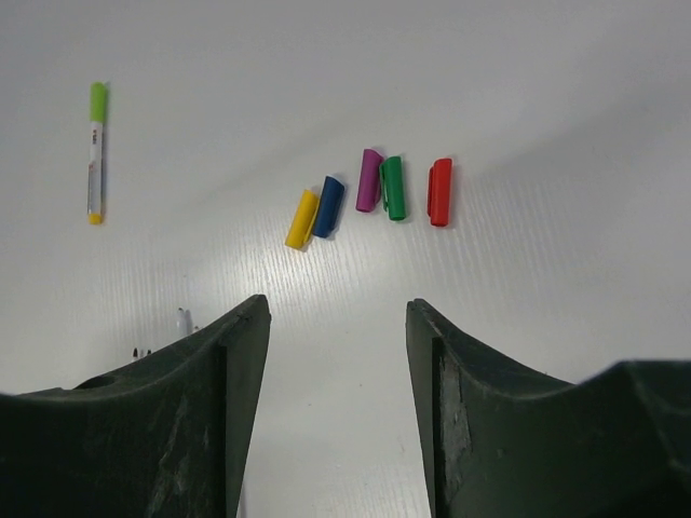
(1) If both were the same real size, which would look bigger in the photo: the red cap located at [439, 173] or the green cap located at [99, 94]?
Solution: the red cap
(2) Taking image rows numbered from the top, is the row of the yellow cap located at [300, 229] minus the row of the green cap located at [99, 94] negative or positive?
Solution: positive
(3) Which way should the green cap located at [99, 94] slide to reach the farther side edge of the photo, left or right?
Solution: right
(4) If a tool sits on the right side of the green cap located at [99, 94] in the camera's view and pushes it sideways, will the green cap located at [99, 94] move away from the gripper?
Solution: yes
